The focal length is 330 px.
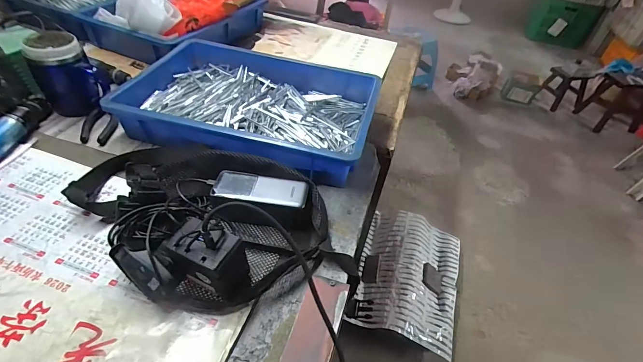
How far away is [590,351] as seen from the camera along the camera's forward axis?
0.996 metres

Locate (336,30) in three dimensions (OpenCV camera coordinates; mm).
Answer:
(45, -466, 1023)

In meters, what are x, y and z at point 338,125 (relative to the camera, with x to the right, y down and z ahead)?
(0.031, -0.105, 0.623)

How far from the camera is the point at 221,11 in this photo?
0.815 metres

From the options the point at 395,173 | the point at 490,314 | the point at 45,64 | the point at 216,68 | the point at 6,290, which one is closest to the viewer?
the point at 6,290

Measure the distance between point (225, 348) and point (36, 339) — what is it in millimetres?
195

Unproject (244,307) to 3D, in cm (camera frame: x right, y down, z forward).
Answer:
(-8.9, 14.7, 38.4)

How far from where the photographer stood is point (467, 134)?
6.004 feet

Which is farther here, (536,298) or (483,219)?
(483,219)

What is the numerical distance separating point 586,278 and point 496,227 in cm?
30.9

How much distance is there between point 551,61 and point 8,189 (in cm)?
278.0

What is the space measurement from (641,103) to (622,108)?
83mm

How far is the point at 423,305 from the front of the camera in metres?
0.969

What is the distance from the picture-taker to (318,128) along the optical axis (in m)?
0.602

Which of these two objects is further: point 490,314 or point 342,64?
point 490,314

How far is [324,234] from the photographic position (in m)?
0.451

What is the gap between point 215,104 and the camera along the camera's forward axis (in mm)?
621

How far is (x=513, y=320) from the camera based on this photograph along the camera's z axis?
1062 millimetres

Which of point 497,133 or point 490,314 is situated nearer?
point 490,314

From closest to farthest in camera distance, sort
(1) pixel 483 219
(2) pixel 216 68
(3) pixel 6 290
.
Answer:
(3) pixel 6 290 < (2) pixel 216 68 < (1) pixel 483 219

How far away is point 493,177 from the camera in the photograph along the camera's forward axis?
1.555 m

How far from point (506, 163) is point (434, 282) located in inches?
32.83

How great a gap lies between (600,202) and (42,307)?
1.715 meters
